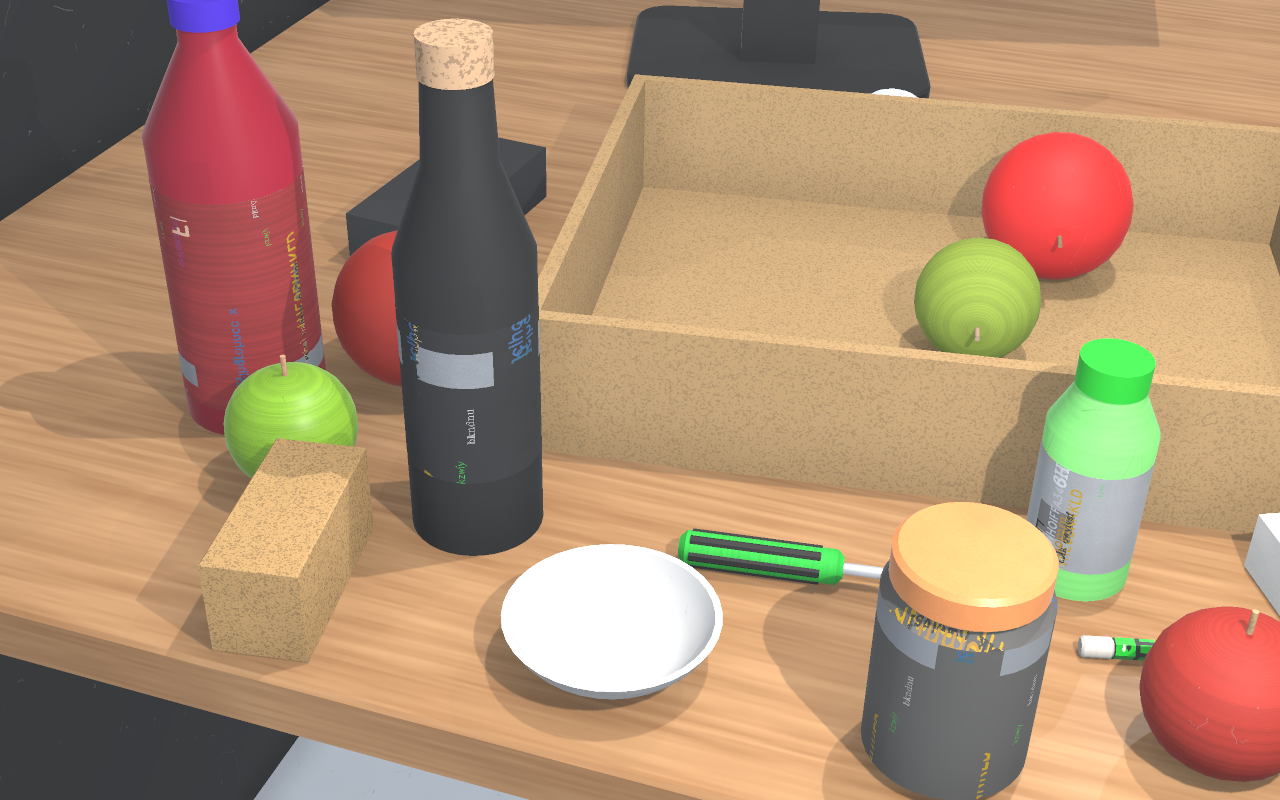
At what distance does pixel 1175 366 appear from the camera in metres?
0.841

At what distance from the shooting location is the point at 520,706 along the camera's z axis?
0.628 meters

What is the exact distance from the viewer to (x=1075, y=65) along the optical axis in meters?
1.204

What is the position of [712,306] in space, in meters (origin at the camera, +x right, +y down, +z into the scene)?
(0.041, -0.052, 0.887)

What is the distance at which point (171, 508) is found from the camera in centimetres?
73.1

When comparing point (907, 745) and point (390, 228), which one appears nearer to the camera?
point (907, 745)

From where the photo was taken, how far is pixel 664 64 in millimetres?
1166

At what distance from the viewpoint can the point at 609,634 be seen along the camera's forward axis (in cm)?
65.8

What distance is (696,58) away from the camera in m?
1.177

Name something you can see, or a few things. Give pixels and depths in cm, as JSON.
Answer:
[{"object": "bottle", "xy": [1097, 468], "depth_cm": 64.8}, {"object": "monitor", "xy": [781, 47], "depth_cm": 116.7}]

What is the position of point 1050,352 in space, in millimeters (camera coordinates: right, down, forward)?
(220, -25, 851)

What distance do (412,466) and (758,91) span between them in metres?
0.384

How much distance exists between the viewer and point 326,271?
91.9 centimetres

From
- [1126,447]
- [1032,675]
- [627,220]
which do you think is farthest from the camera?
[627,220]

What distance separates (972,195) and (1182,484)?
307mm

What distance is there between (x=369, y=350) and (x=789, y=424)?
210 millimetres

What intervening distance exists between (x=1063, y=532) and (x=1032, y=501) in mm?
21

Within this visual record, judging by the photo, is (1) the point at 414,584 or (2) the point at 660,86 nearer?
(1) the point at 414,584
